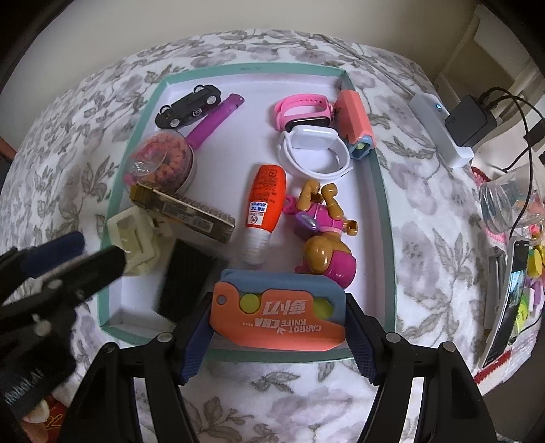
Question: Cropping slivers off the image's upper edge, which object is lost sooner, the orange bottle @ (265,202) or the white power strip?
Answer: the white power strip

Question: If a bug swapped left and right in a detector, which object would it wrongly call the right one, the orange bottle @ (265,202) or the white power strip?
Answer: the orange bottle

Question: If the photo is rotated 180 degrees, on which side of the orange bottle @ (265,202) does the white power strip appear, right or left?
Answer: left

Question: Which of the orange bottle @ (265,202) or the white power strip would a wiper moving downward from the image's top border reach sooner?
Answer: the white power strip

